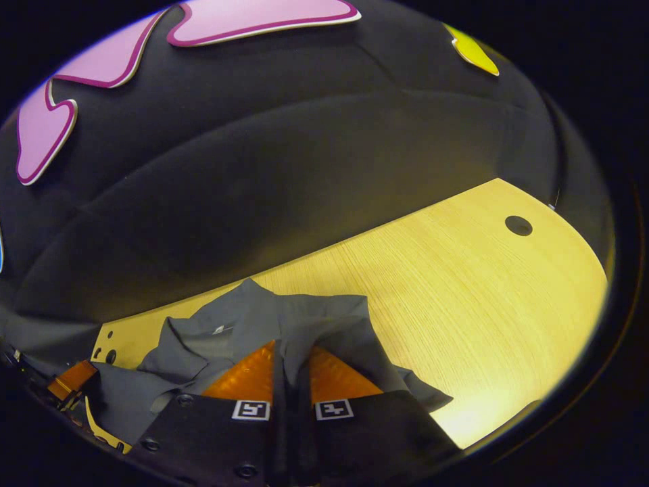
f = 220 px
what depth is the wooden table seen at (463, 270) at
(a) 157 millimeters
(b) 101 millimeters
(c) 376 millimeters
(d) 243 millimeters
d
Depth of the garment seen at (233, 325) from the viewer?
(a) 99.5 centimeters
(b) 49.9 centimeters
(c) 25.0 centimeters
c
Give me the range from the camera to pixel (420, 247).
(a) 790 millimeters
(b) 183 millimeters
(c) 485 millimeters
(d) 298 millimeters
d
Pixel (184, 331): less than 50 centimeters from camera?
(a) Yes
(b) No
a
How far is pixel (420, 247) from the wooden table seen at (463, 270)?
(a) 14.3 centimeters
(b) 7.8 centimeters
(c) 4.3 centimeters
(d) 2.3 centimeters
b
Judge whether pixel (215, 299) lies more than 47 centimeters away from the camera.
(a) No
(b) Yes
a
